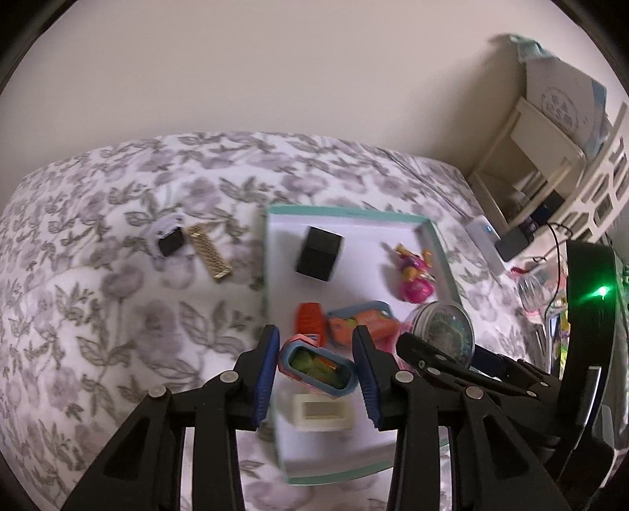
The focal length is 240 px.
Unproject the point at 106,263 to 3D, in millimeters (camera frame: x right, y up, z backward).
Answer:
(-269, 9, -228)

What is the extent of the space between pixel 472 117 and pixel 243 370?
65.5 cm

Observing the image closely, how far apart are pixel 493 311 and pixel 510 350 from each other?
0.075 m

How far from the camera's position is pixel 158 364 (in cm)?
19.4

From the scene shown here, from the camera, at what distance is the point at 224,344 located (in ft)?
0.724

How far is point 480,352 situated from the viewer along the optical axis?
6.41 inches

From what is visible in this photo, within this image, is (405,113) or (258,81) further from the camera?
(405,113)

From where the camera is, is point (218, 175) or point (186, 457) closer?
point (186, 457)

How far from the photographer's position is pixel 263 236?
0.290m

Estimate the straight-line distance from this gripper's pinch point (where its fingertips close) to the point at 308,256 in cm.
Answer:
12.4

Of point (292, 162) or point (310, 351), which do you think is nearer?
point (310, 351)

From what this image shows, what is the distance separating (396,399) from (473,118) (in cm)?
63.4

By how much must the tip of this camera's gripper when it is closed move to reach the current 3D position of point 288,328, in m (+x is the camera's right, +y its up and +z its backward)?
(-0.025, -0.024, -0.109)

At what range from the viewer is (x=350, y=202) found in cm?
34.8

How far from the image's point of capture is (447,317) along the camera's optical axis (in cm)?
17.1

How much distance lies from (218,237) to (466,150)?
61.5cm

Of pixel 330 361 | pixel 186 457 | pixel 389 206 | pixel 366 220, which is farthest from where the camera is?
pixel 389 206

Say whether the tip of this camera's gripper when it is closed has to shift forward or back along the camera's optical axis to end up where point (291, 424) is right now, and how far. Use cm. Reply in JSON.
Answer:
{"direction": "forward", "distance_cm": 6.2}

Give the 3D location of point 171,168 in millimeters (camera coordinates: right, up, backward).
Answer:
(-235, 170, -325)

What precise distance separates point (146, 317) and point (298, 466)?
0.218 m

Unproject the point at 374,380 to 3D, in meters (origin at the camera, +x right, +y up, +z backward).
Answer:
(0.023, -0.042, -0.083)

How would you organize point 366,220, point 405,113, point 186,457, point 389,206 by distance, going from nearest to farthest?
point 186,457, point 366,220, point 389,206, point 405,113

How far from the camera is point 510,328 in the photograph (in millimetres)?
295

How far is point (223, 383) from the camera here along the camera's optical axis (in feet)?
0.246

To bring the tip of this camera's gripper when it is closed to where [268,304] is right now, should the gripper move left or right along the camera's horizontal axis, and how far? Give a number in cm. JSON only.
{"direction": "left", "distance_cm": 4.2}

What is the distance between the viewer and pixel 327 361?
0.116 meters

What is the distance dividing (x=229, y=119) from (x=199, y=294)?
13.73 inches
